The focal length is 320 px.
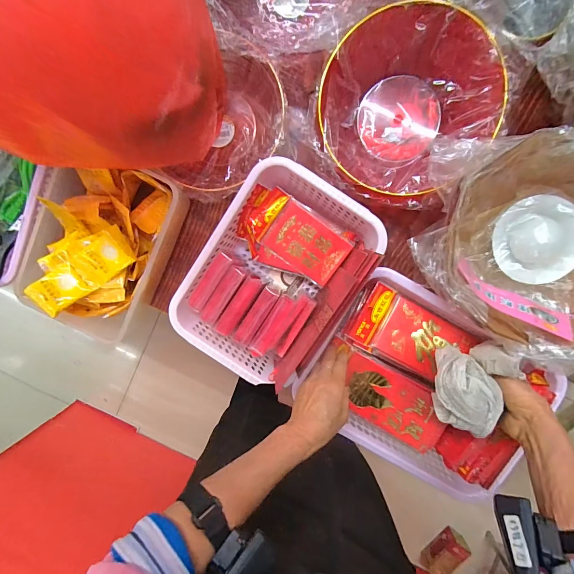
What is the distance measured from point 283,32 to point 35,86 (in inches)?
15.33

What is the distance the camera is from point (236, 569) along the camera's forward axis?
0.955 feet

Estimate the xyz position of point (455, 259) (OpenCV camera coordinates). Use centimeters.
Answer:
(20.6, -3.3, 39.4)

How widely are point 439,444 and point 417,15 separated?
0.621m

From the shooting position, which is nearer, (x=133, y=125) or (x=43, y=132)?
(x=43, y=132)

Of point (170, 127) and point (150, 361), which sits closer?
point (170, 127)

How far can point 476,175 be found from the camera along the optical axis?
38.8 cm

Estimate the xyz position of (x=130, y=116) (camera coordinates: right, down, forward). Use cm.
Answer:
(-17.2, -18.9, 35.6)

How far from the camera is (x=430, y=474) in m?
0.502

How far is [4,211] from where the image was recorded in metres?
0.547

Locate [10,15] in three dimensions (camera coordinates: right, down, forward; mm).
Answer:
(-191, -187, 222)

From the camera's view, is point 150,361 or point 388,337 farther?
point 150,361

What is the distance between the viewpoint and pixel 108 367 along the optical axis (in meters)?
1.145

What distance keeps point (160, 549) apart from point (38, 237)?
0.470 meters

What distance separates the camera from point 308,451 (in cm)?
38.5

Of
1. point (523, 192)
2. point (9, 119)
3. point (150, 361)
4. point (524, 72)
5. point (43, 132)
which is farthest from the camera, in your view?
point (150, 361)

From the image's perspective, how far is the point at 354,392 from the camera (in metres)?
0.506

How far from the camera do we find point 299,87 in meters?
0.515

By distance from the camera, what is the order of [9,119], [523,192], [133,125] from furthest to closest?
[523,192], [133,125], [9,119]

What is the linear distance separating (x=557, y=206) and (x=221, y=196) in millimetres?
479

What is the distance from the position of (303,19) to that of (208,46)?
219 mm

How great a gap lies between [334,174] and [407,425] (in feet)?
1.305

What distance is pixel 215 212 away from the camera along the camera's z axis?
1.803 ft
